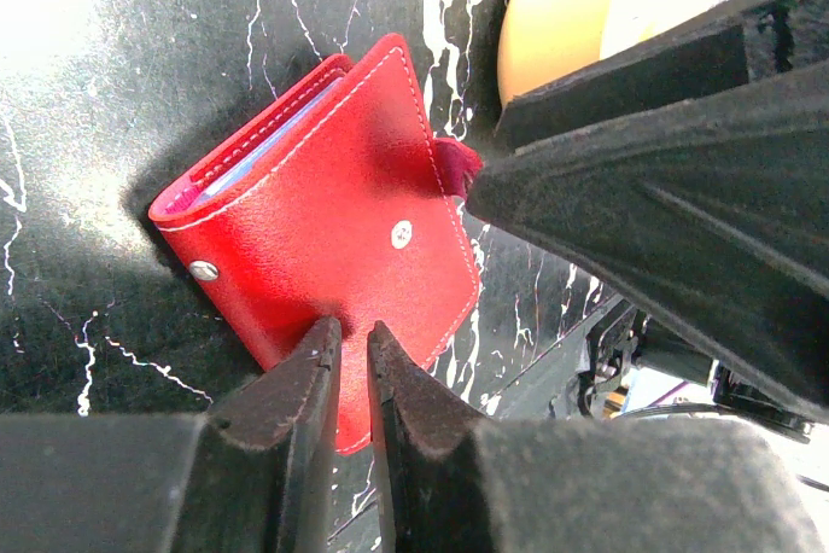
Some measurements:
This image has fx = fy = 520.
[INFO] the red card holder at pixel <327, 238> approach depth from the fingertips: 0.010 m
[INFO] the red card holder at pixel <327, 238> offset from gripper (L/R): left 0.006 m
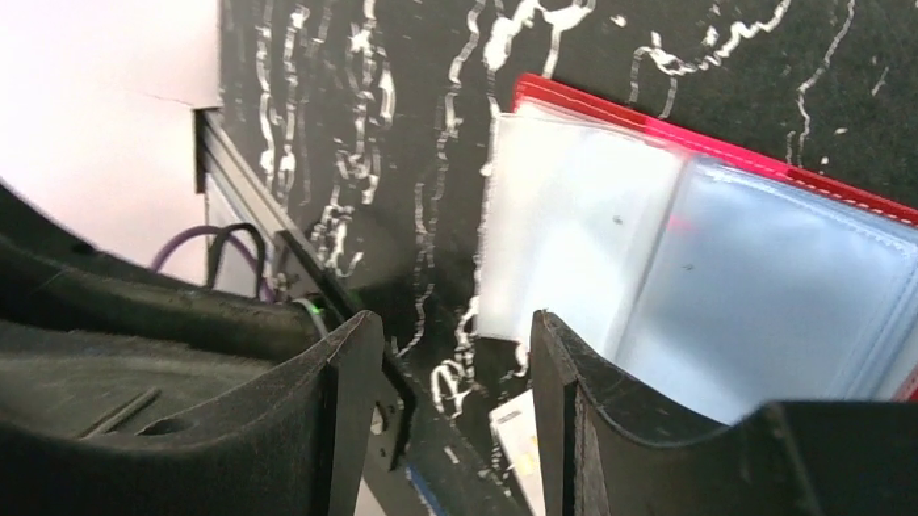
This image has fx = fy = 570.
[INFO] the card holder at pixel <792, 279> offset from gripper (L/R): right 0.084 m
